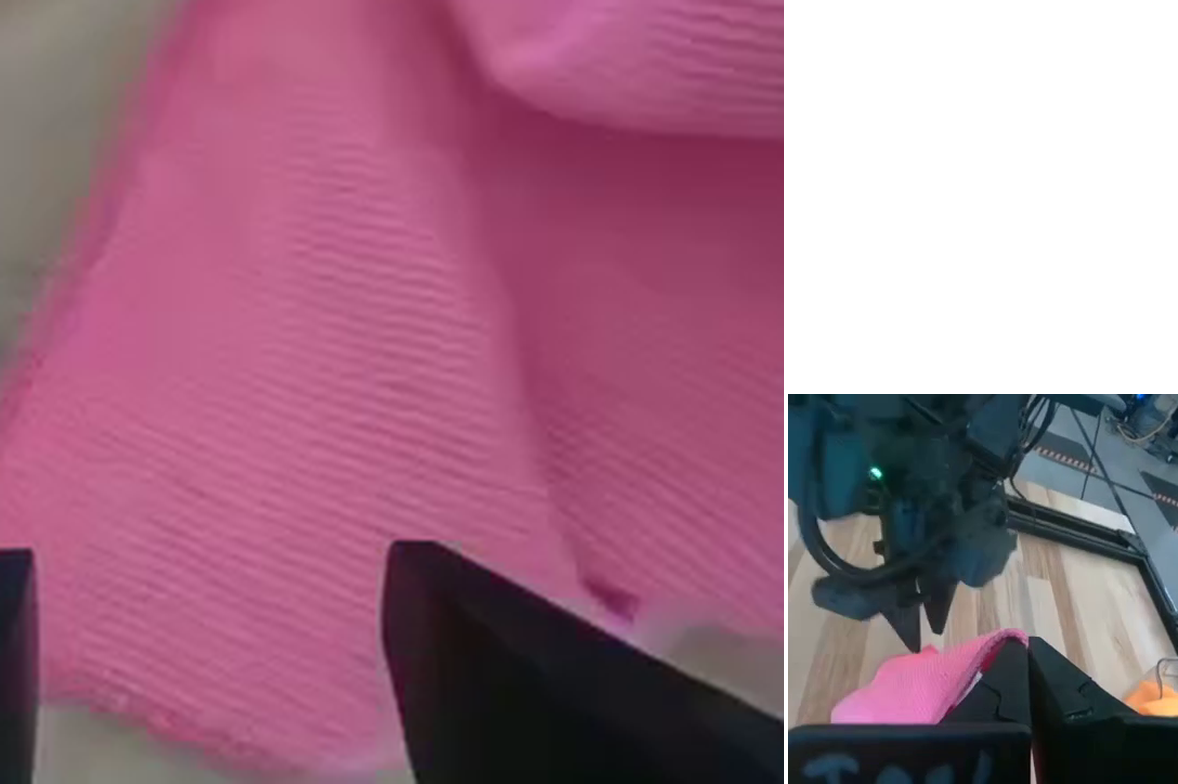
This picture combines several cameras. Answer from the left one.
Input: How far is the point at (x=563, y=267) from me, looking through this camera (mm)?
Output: ~163 mm
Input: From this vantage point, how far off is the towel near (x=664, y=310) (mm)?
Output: ~159 mm
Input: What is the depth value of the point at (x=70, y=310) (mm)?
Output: ~156 mm
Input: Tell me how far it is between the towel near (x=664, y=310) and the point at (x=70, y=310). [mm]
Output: ~77 mm
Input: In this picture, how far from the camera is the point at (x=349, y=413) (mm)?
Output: ~156 mm
